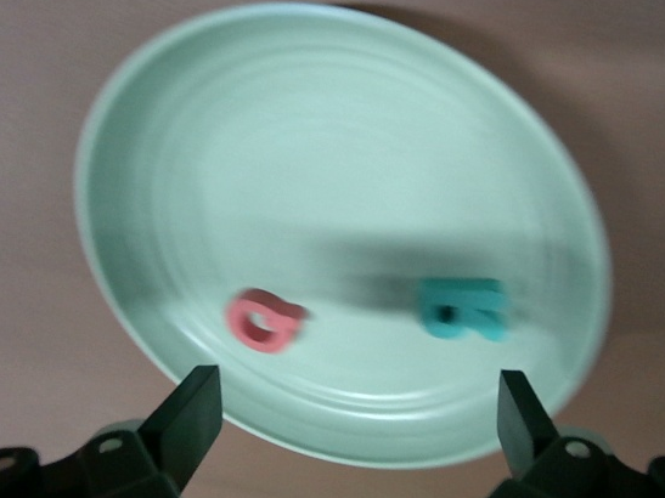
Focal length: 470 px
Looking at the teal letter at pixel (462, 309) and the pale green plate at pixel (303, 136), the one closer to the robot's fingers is the teal letter.
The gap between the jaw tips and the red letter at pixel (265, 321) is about sixty-six millimetres.
